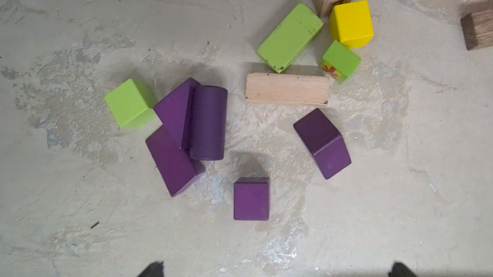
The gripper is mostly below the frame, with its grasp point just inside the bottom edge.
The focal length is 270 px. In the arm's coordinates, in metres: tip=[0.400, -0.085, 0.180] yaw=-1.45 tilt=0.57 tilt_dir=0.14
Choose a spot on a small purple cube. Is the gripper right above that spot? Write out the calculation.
Small purple cube: pixel (251, 189)
Spot straight below the gripper: (280, 197)
Gap right in the image: about -0.024 m
Gap up in the image: about 0.010 m
Image right, in the arm's axes = (cos(yaw), sin(yaw)) = (cos(-1.45), sin(-1.45)) = (0.121, -0.993)
Image up, in the arm's axes = (-sin(yaw), cos(yaw)) = (0.993, 0.121)
Move = gap right * image right + gap up * image up = -0.024 * (0.121, -0.993) + 0.010 * (0.993, 0.121) = (0.007, 0.025) m
Goal = tip + move = (0.400, -0.085) + (0.007, 0.025) = (0.407, -0.060) m
Distance to move = sqrt(0.007^2 + 0.025^2) = 0.026 m
Lined up (within 0.02 m)? 0.026 >= 0.02, so no
